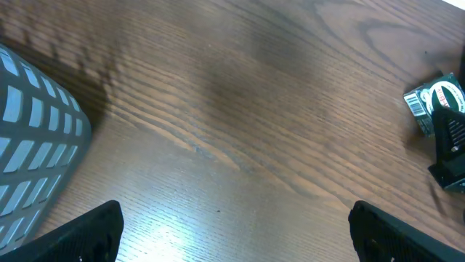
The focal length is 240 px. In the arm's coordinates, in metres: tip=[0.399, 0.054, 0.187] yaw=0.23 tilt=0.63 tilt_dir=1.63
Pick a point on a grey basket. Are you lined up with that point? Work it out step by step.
Grey basket: at (44, 126)
Where the gripper would land, going straight down: (213, 185)
Gap right in the image ~ -0.135 m
Gap up in the image ~ 0.050 m
Image right, in the arm's axes = (cos(yaw), sin(yaw)) = (cos(0.23), sin(0.23)) = (0.974, 0.228)
Image up, in the arm's axes = (-sin(yaw), cos(yaw)) = (-0.228, 0.974)
Move = gap right * image right + gap up * image up = -0.135 * (0.974, 0.228) + 0.050 * (-0.228, 0.974) = (-0.143, 0.018) m
Target = tip + move = (0.399, 0.054) + (-0.143, 0.018) = (0.256, 0.072) m
Distance to move = sqrt((-0.143)**2 + 0.018**2) = 0.144 m
Lined up (within 0.02 m)? 0.144 >= 0.02, so no
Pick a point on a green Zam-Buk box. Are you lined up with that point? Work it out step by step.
Green Zam-Buk box: at (439, 93)
Where the gripper would land, going straight down: (213, 185)
Gap right in the image ~ 0.288 m
Gap up in the image ~ 0.117 m
Image right, in the arm's axes = (cos(yaw), sin(yaw)) = (cos(0.23), sin(0.23)) = (0.974, 0.228)
Image up, in the arm's axes = (-sin(yaw), cos(yaw)) = (-0.228, 0.974)
Move = gap right * image right + gap up * image up = 0.288 * (0.974, 0.228) + 0.117 * (-0.228, 0.974) = (0.254, 0.180) m
Target = tip + move = (0.399, 0.054) + (0.254, 0.180) = (0.653, 0.234) m
Distance to move = sqrt(0.254**2 + 0.180**2) = 0.311 m
Lined up (within 0.02 m)? 0.311 >= 0.02, so no
